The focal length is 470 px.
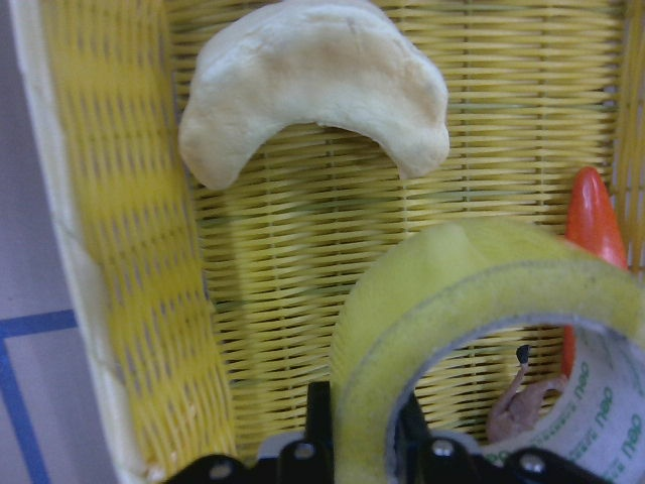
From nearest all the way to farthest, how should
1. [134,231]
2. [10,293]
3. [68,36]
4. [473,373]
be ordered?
[68,36] < [134,231] < [10,293] < [473,373]

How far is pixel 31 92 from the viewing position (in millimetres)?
155

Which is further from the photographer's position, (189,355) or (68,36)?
(189,355)

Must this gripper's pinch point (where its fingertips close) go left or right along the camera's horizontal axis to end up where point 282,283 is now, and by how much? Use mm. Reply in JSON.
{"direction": "left", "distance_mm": 34}

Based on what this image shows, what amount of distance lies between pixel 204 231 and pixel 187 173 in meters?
0.029

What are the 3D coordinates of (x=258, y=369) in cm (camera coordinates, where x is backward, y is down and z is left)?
(-25.3, 6.9, 3.6)

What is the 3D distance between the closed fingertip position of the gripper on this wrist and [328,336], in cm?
9.4

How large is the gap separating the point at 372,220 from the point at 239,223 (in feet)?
0.222

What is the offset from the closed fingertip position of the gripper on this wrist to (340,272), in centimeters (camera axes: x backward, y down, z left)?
(-8.8, -4.1, 0.4)

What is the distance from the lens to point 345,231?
243 mm

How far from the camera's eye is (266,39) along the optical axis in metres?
0.175

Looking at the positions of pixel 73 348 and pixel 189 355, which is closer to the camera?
pixel 189 355

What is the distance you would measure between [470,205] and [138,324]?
17.1 centimetres

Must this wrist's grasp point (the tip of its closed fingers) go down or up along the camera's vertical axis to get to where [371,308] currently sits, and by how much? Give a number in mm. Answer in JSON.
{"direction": "up", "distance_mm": 38}

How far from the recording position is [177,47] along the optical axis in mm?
210

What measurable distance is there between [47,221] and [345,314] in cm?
16.0

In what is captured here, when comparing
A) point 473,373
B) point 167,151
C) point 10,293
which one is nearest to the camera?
point 167,151

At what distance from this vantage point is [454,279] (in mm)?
121

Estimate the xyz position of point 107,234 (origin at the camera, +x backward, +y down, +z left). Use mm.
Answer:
(-179, -3, 83)

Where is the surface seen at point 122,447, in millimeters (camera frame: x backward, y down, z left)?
(-183, 80, 79)

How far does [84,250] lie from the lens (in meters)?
0.169

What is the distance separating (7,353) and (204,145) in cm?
15.6

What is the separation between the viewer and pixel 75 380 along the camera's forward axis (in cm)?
24.9

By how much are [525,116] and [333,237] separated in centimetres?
11.5

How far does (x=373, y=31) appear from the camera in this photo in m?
0.177

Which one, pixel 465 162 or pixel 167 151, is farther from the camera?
pixel 465 162

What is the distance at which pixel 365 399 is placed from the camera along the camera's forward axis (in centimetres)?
12.5
